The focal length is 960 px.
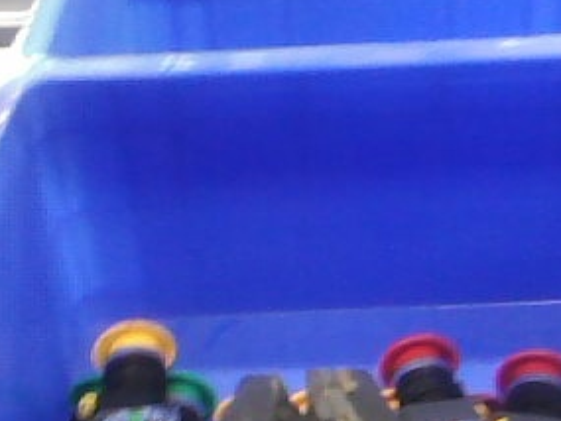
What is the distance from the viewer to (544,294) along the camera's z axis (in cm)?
54.7

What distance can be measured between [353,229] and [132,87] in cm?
14.0

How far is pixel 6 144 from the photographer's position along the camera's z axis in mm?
433

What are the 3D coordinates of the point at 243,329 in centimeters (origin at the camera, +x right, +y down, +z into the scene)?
(-2.1, 6.7, 54.4)

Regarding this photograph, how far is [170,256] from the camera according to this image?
528mm

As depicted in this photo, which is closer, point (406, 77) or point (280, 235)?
point (406, 77)

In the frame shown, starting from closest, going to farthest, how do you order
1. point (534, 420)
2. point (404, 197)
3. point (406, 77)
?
point (534, 420) → point (406, 77) → point (404, 197)

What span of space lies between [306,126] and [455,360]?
0.451 feet

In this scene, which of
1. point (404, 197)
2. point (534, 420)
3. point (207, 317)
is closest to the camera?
point (534, 420)

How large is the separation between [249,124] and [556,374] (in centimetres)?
19.0

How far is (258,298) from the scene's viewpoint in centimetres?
54.5

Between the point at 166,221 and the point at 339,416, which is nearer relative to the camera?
the point at 339,416

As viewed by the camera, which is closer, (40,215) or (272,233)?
(40,215)

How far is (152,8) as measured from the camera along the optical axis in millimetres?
784

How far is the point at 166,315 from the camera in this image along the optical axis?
550 mm

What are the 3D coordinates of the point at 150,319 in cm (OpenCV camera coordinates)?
(-7.4, 6.2, 55.2)

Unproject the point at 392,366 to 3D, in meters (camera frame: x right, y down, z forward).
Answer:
(0.052, 0.073, 0.449)

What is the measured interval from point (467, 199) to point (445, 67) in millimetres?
78

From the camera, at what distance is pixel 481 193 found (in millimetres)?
510

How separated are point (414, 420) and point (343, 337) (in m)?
0.125

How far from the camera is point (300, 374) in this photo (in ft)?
1.689

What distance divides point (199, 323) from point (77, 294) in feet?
0.231

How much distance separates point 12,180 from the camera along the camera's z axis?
1.438ft
